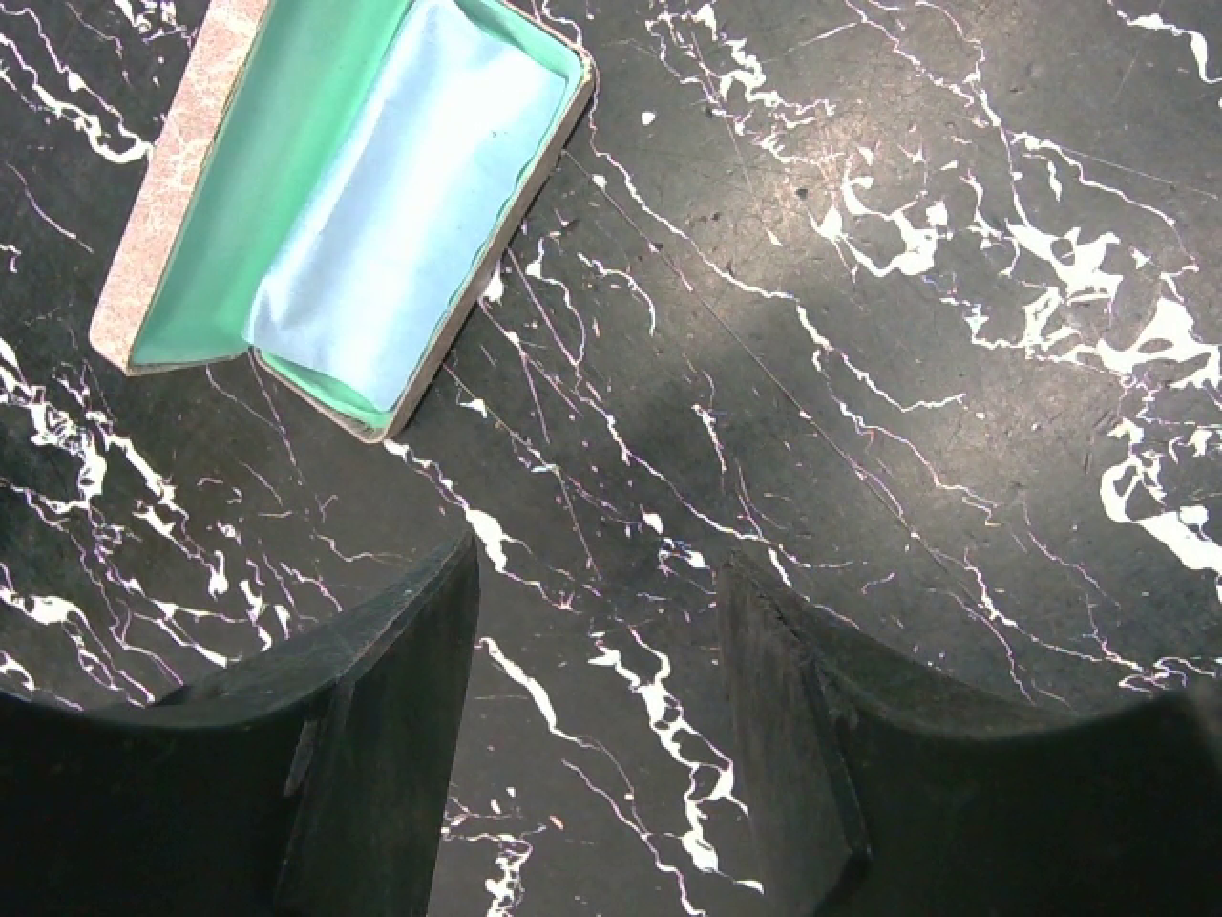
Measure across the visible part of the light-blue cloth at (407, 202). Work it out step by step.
Physical span ≈ 13.8 cm
Edges: (317, 369), (496, 40)
Span in pixels = √((496 - 317)² + (369 - 40)²) = 375 px
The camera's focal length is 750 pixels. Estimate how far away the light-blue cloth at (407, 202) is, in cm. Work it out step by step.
Depth = focal length · physical span / span in pixels = 750 · 13.8 / 375 = 27.6 cm
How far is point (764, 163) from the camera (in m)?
0.256
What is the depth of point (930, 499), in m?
0.268
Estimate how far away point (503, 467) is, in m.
0.301
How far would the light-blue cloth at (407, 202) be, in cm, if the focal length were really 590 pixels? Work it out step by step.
Depth = focal length · physical span / span in pixels = 590 · 13.8 / 375 = 21.7 cm
